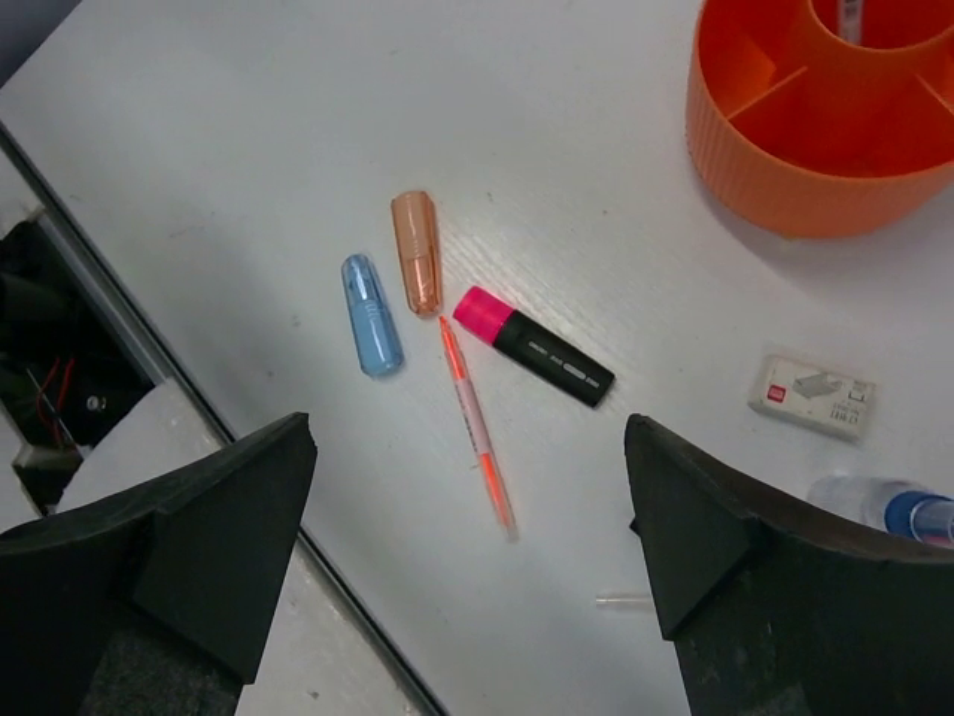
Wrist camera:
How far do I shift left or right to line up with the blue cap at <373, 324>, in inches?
left 3 inches
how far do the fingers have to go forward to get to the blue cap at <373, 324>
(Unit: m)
0.18 metres
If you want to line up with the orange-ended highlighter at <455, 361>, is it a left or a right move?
left
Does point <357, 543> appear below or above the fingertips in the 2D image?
below
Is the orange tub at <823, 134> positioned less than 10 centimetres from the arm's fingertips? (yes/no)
no
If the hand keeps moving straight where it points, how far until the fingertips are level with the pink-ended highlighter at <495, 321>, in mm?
163 millimetres
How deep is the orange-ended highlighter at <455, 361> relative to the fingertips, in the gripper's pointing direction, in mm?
154 millimetres
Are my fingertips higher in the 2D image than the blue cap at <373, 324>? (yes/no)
no
